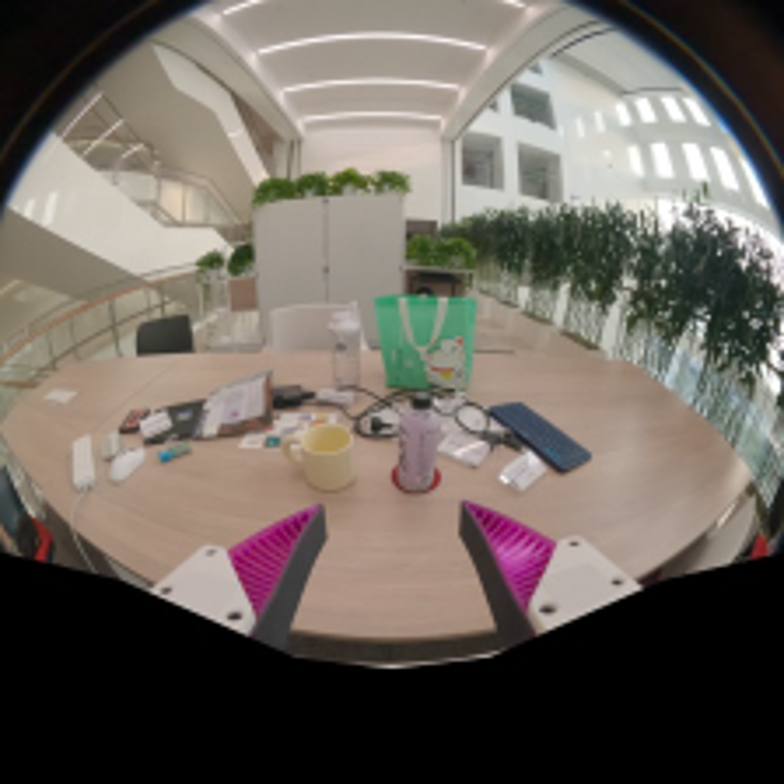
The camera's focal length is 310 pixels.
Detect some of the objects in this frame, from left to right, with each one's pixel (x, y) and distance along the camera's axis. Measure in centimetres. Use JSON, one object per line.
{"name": "black chair", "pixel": [173, 334], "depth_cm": 145.3}
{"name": "green plant", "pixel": [211, 260], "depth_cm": 277.7}
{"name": "green plant", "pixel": [243, 260], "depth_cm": 294.1}
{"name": "green plant", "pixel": [267, 190], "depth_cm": 253.0}
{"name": "green plant", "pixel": [316, 180], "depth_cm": 260.0}
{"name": "yellow mug", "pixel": [323, 453], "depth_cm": 55.6}
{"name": "white power strip", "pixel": [337, 397], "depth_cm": 80.3}
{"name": "clear plastic bottle", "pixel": [344, 327], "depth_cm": 77.6}
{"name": "green plant", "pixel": [355, 180], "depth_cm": 263.2}
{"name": "green plant", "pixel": [383, 180], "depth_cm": 269.0}
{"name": "purple bottle", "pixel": [418, 428], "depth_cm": 46.2}
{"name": "green tote bag", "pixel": [421, 341], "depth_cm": 81.3}
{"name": "green plant", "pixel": [421, 250], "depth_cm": 297.1}
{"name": "green plant", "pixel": [460, 253], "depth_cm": 299.6}
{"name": "dark blue keyboard", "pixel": [561, 453], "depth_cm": 58.5}

